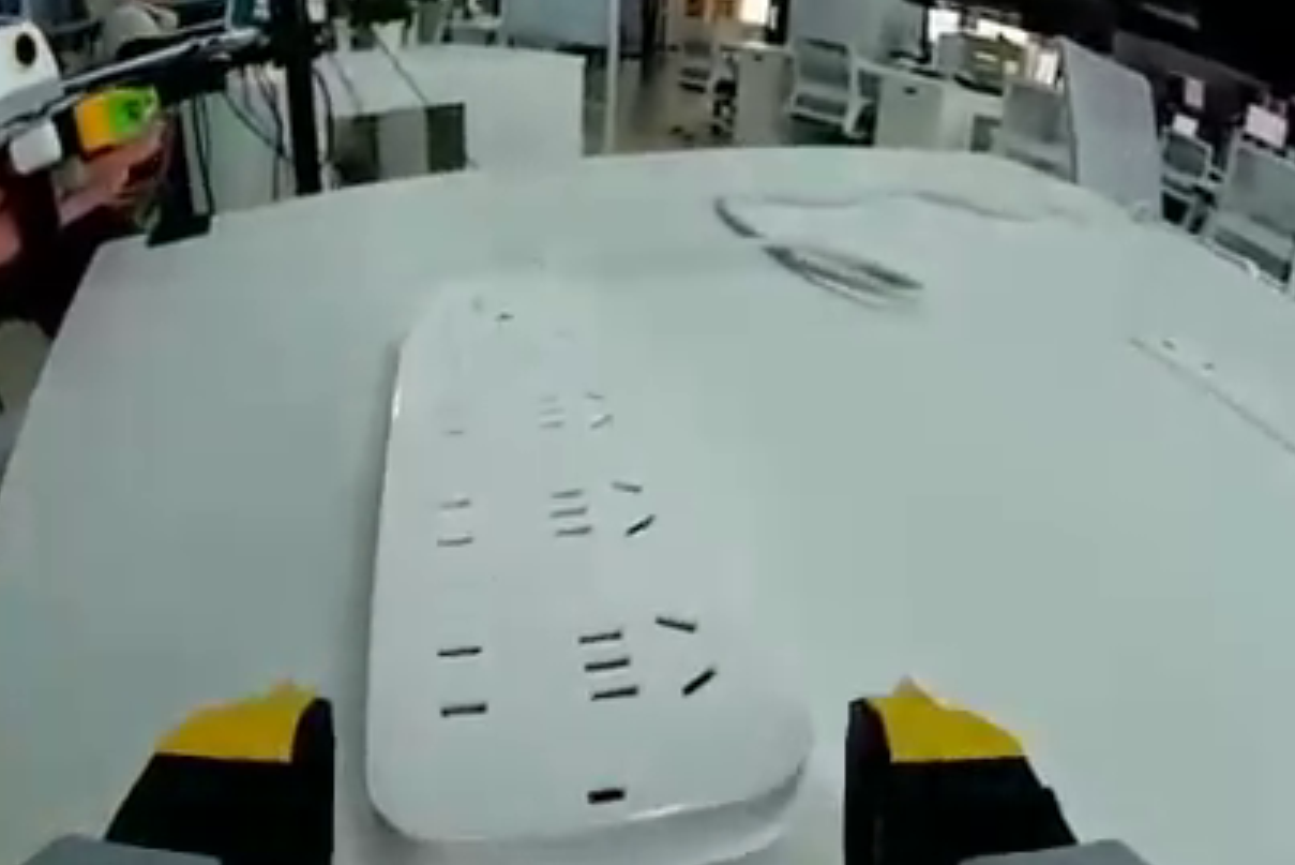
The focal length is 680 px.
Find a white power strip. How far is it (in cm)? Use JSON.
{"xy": [580, 712], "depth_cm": 9.0}
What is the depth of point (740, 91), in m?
3.919
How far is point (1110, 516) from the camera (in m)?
0.191
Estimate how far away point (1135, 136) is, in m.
0.989
